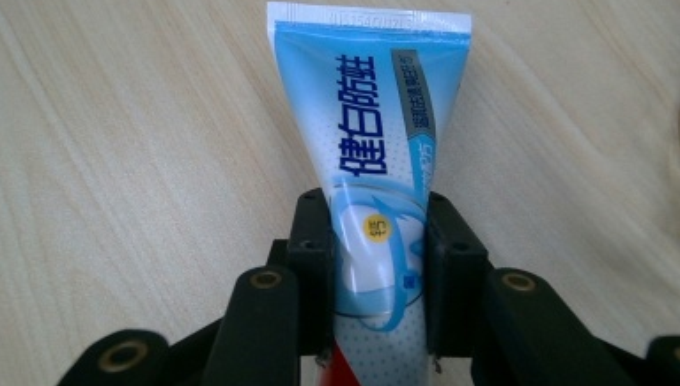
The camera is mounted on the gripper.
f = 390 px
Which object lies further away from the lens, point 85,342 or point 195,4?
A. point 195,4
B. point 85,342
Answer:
A
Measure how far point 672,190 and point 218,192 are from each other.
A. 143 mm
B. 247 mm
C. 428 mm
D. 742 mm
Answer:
A
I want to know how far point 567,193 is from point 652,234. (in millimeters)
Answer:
27 mm
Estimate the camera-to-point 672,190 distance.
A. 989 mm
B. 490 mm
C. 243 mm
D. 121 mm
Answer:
D
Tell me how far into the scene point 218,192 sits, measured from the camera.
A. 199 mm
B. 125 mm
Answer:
B
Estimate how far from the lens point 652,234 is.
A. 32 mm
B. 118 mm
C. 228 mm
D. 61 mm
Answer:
B
